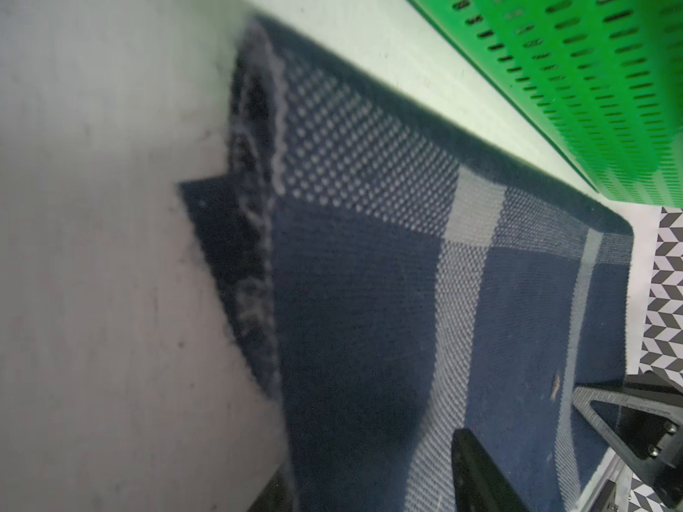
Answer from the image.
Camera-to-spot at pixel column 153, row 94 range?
~6.4 centimetres
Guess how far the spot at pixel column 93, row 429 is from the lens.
~6.5 centimetres
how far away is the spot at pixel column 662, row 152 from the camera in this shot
~14.0 centimetres
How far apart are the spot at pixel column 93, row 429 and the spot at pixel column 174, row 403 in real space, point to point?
~1.5 centimetres
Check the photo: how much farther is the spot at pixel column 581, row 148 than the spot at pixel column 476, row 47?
~4.6 centimetres
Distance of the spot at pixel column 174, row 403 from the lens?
~7.3 centimetres
